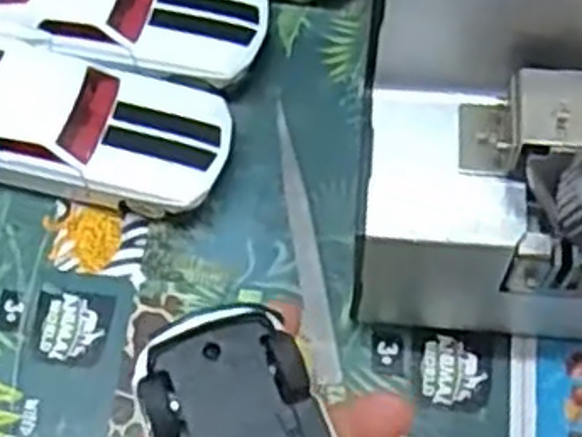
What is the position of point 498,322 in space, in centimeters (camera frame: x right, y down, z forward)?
(7.6, 3.8, 37.3)

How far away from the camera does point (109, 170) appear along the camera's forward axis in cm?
37.6

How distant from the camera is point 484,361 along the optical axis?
36.7cm

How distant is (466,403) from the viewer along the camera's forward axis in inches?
14.21

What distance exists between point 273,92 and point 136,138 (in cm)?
6.4

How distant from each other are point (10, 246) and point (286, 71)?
0.435 ft

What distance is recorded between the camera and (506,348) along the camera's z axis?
14.53 inches

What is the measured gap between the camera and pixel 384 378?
1.196 ft

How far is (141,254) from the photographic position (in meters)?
0.387

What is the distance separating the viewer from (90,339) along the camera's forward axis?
1.226ft

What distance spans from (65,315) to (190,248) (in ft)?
0.175

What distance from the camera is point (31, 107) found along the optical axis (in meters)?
0.376

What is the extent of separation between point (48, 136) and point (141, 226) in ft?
0.165

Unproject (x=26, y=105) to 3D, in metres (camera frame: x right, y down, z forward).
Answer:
(-0.100, -0.043, 0.376)

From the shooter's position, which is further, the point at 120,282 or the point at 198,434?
the point at 120,282

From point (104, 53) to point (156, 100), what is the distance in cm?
2.9

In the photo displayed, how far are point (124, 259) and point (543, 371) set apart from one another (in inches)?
6.32

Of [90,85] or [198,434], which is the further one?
[90,85]

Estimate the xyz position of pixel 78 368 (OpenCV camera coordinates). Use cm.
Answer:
(-7.8, 5.5, 37.0)

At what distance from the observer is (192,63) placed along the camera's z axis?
400mm
